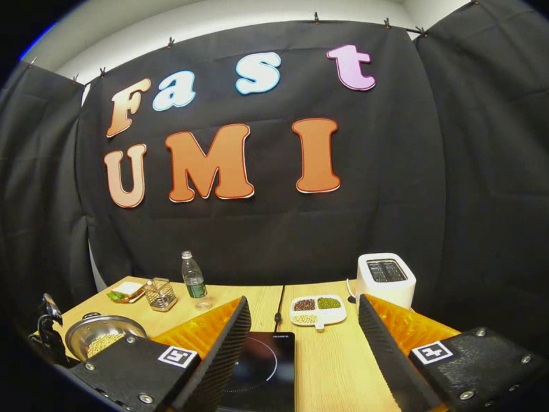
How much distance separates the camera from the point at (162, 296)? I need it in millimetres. 613 millimetres
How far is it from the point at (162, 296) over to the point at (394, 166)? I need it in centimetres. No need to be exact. 97 centimetres
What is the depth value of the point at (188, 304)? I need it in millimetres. 647 millimetres
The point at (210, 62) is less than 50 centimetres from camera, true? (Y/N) N
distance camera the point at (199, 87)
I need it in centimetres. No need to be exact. 77 centimetres
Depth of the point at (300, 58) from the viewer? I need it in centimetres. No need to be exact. 72 centimetres
